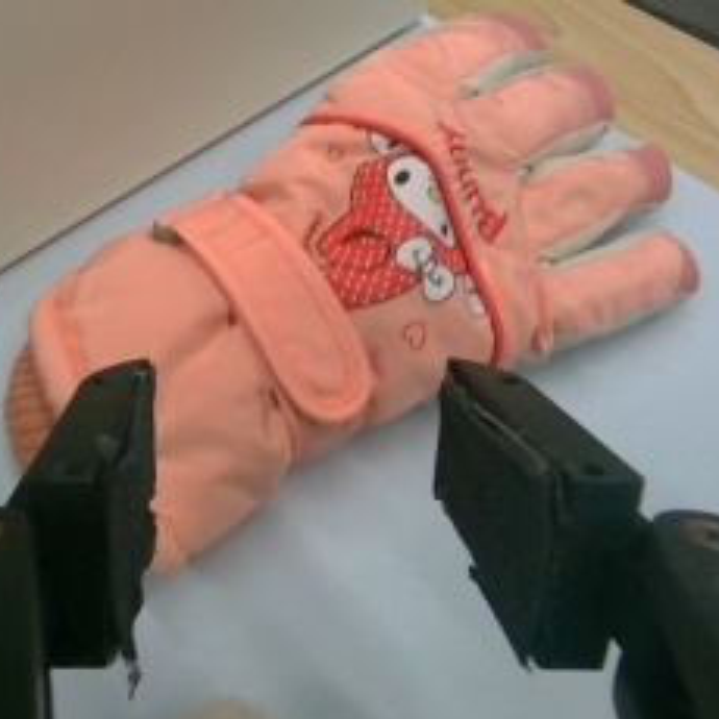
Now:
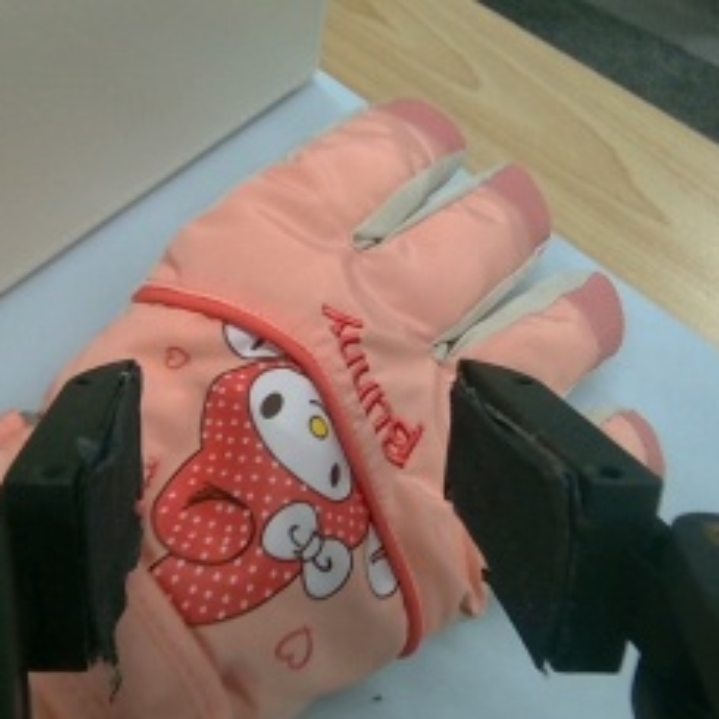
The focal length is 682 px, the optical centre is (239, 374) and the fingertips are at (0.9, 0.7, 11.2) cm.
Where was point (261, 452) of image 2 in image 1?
[394, 205]
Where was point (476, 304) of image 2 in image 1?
[550, 143]
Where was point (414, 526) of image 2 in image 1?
[500, 279]
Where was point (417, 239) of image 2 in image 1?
[507, 94]
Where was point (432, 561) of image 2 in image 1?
[513, 301]
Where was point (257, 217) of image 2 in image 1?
[391, 71]
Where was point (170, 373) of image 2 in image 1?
[330, 163]
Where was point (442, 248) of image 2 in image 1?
[525, 102]
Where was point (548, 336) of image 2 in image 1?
[607, 171]
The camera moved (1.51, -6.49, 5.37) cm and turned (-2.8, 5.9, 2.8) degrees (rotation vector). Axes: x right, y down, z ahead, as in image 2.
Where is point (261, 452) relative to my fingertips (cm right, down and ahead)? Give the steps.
Match in image 1: (394, 205)
Lens distortion: small
Corrected for the turn = (394, 205) rotated by (2.8, -5.9, -2.8) degrees = (314, 167)
Disparity in y = 167 - 452 = -285 px
Pixels from centre = 167 - 374 = -207 px
Depth = (focal length · move down - pixels from centre · move ahead) / disparity = (682 · (-6.49) - (-207) · 5.37) / (-285) = (-4426.18 - (-1111.59)) / (-285) = -3314.59 / (-285) = 11.6 cm
Right of the camera = (x - centre x) · depth / focal length = (261 - 239) · 11.6 / 682 = 0.4 cm
Down from the camera = (y - centre y) · depth / focal length = (452 - 374) · 11.6 / 682 = 1.3 cm
From the fingertips = (right, down, depth) - fingertips = (0.4, 1.3, 11.6) - (0.9, 0.7, 11.2) = (-0.5, 0.6, 0.4) cm
Between the fingers? yes
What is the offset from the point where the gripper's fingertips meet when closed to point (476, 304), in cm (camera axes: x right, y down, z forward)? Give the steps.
Match in image 1: (550, 143)
Lens distortion: small
Corrected for the turn = (550, 143) rotated by (2.8, -5.9, -2.8) degrees = (461, 102)
Disparity in y = 102 - 304 = -202 px
Pixels from centre = 102 - 374 = -272 px
Depth = (focal length · move down - pixels from centre · move ahead) / disparity = (682 · (-6.49) - (-272) · 5.37) / (-202) = (-4426.18 - (-1460.64)) / (-202) = -2965.54 / (-202) = 14.7 cm
Right of the camera = (x - centre x) · depth / focal length = (476 - 239) · 14.7 / 682 = 5.1 cm
Down from the camera = (y - centre y) · depth / focal length = (304 - 374) · 14.7 / 682 = -1.5 cm
From the fingertips = (right, down, depth) - fingertips = (5.1, -1.5, 14.7) - (0.9, 0.7, 11.2) = (4.2, -2.2, 3.5) cm
Between the fingers? no
